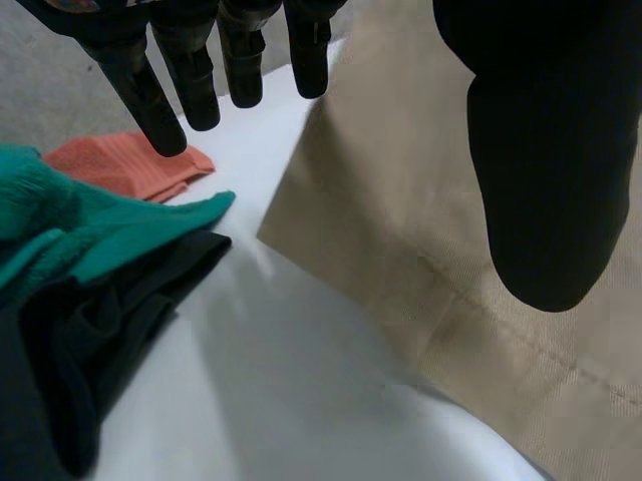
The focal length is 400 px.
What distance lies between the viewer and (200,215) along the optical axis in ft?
0.71

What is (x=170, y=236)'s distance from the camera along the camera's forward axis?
19.6 cm

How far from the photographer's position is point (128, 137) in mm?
321

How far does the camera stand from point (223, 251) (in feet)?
0.65

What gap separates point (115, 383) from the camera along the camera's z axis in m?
0.15

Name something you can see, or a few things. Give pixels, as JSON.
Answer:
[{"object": "khaki cloth", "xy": [402, 201]}, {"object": "green cloth", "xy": [89, 242]}]

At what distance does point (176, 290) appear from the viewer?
0.18 metres
